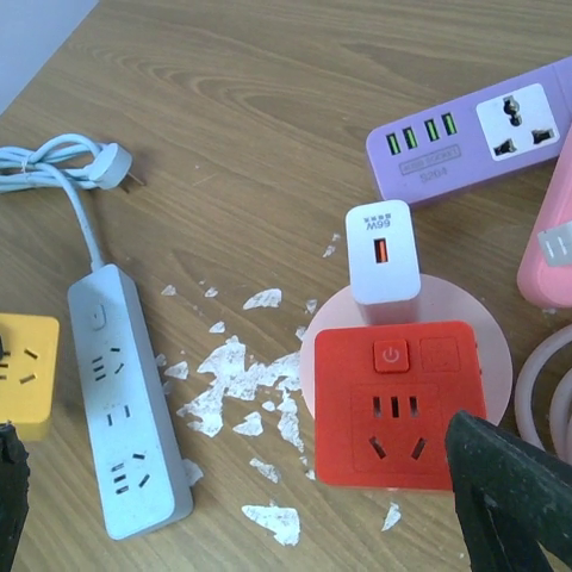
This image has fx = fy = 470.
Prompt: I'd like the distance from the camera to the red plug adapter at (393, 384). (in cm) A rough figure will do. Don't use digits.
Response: seventeen centimetres

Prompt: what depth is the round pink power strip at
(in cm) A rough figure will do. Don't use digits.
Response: twenty-three centimetres

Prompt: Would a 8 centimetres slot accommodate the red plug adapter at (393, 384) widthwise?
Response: yes

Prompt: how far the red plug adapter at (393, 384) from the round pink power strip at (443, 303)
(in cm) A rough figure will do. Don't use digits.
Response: eight centimetres

